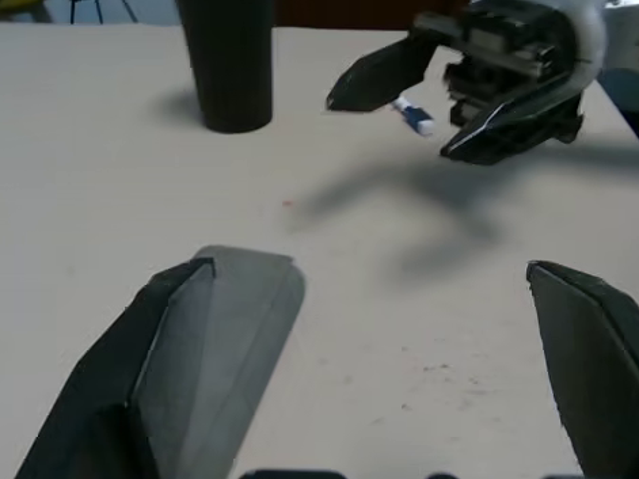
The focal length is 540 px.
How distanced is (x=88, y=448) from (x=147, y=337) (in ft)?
0.07

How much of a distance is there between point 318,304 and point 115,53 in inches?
18.99

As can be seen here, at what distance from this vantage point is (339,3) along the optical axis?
1.94m

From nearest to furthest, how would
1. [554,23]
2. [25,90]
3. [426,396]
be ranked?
1. [426,396]
2. [554,23]
3. [25,90]

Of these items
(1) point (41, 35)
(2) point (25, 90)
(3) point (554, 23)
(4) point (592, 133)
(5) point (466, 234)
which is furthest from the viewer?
(1) point (41, 35)

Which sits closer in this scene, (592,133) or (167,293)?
(167,293)

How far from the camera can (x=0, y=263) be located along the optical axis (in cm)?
29.3

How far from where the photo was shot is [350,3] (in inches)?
75.99

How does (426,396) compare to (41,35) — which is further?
(41,35)

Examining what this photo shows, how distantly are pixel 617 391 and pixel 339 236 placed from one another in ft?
0.75

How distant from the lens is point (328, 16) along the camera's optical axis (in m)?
1.97

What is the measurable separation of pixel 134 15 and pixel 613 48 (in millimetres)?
2213

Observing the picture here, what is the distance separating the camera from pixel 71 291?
10.77 inches

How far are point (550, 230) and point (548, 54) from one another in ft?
0.35

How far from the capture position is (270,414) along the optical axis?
0.21 meters

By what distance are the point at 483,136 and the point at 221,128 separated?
0.25 meters

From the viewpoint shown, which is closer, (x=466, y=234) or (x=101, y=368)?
(x=101, y=368)

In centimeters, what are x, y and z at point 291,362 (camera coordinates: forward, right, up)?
(23.1, -1.2, -5.3)

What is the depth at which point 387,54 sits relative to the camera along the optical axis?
25.9 cm

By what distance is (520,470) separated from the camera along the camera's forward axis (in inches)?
7.40

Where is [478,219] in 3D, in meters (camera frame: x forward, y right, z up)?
(0.315, 0.095, 0.012)

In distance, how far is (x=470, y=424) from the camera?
0.20m

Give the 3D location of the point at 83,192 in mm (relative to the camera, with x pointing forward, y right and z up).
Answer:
(353, -157, 32)
